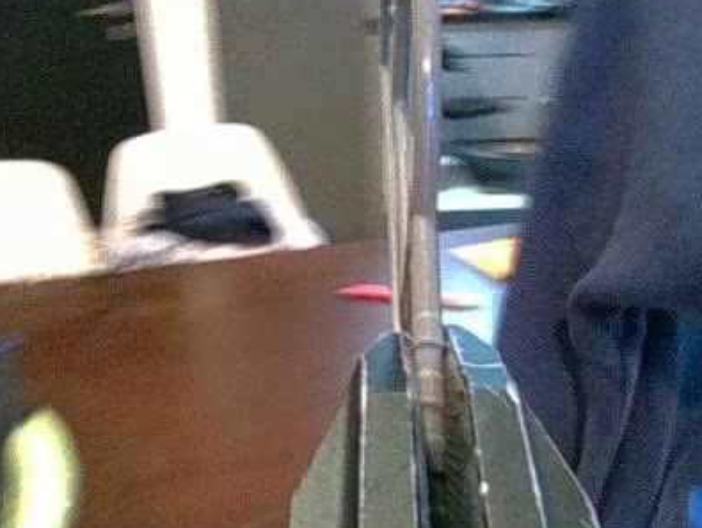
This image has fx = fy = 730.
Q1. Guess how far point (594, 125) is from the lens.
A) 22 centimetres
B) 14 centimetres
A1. B

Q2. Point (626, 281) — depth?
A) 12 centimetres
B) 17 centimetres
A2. A

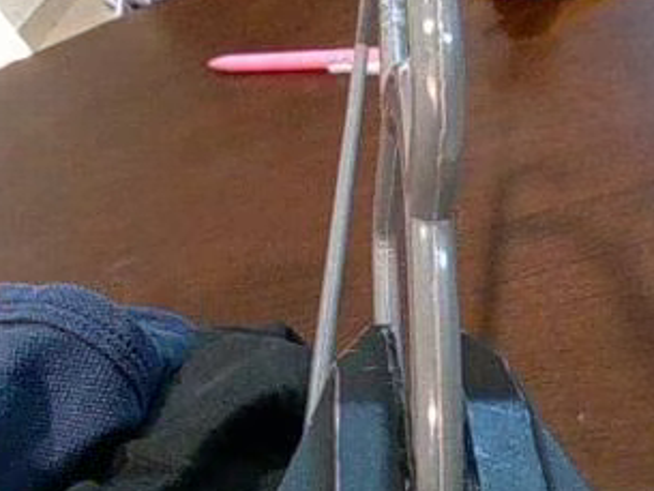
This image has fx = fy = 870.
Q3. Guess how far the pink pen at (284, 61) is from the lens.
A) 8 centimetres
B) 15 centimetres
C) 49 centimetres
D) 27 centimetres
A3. C

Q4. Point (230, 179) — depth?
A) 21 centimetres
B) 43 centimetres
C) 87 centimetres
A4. B

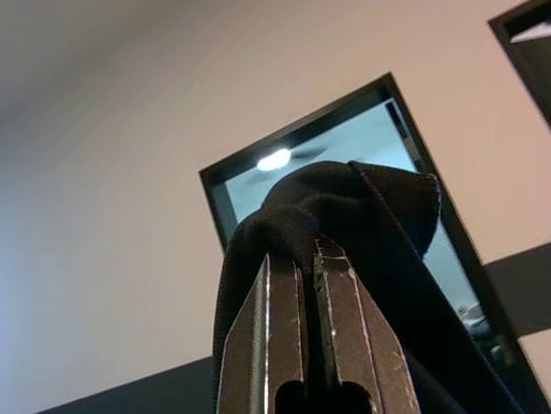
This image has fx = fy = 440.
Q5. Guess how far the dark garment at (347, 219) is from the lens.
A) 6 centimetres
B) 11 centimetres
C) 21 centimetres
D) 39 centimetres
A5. B

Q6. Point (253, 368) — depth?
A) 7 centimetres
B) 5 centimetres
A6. A

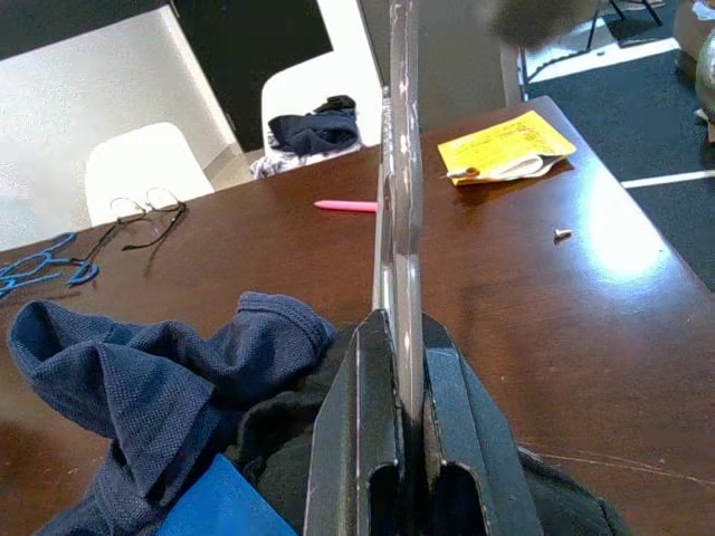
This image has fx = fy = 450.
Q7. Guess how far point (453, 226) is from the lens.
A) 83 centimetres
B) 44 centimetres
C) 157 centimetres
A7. B

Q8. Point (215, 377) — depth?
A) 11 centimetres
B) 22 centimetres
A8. B

